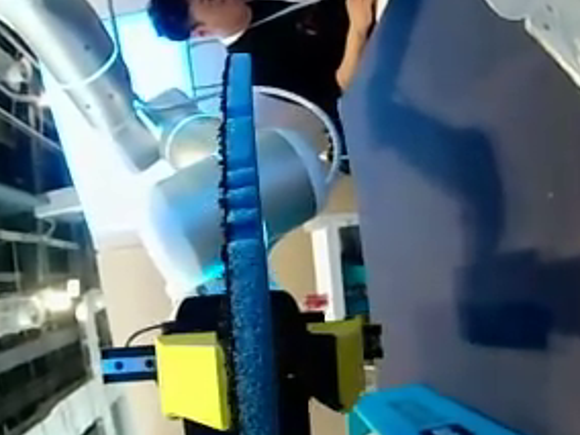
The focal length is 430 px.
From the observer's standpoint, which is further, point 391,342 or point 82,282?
point 82,282

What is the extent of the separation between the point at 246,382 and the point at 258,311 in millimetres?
13

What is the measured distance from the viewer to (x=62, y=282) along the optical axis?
21.475ft

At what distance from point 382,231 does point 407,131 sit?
251 mm

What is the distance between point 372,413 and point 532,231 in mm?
342

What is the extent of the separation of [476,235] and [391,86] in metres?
0.343

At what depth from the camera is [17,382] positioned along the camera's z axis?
5124mm

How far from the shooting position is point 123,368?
180mm

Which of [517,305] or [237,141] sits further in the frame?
[517,305]

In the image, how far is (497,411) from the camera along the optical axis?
0.433 metres

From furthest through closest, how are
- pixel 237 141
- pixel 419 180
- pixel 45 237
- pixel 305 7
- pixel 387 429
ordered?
pixel 45 237
pixel 305 7
pixel 419 180
pixel 387 429
pixel 237 141

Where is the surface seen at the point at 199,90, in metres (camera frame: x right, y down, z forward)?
(-0.412, -0.605, 1.938)

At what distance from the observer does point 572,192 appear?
31.0cm

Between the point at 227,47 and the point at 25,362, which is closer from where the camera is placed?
the point at 227,47

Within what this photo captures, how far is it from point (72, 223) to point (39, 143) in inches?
59.29

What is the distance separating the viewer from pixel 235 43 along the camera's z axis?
4.251 ft

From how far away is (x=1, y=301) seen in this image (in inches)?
195.20

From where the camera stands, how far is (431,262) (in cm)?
63.1

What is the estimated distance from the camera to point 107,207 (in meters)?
1.976

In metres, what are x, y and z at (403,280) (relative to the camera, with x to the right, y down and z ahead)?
(0.207, 0.111, 0.764)

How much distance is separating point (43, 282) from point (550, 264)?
7.413 m

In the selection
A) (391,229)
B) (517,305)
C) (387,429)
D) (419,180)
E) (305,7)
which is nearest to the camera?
(517,305)

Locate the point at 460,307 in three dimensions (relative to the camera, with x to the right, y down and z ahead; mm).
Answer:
(230, 113, 540)
